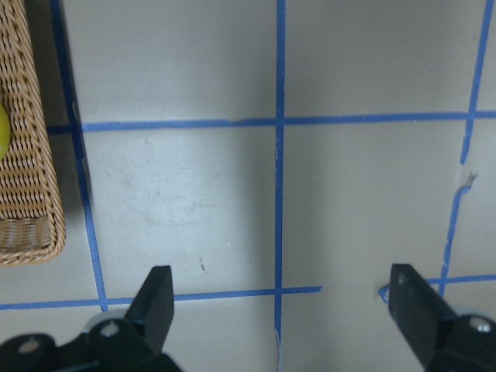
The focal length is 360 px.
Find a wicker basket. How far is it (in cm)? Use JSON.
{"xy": [30, 155], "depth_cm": 39.7}
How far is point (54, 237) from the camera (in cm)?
38.3
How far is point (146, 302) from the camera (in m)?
0.115
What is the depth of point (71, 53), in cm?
39.3
